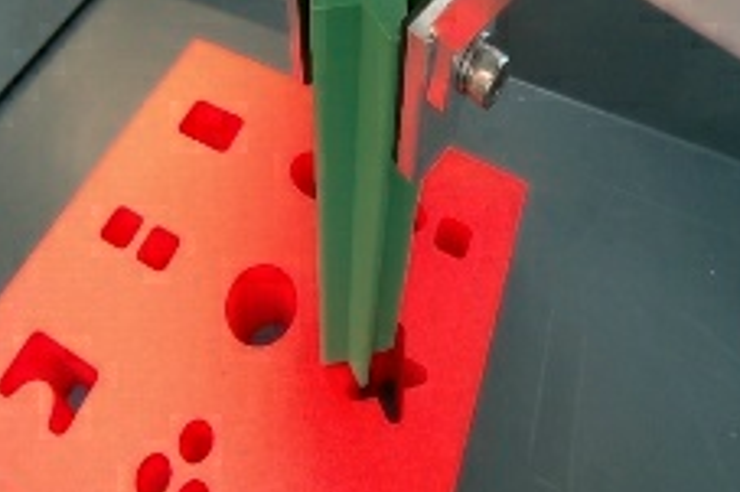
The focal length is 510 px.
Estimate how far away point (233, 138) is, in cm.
32.4
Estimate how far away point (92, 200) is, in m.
0.284
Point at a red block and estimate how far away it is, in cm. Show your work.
Pixel: (148, 405)
Endpoints: (23, 268), (459, 459)
Apparent span = √((459 − 23)² + (459 − 268)²) = 476 px
Real span ≈ 22.8 cm
Depth = focal length × real span ÷ apparent span = 510 × 22.8 ÷ 476 = 24.4 cm
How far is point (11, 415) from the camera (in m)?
0.227
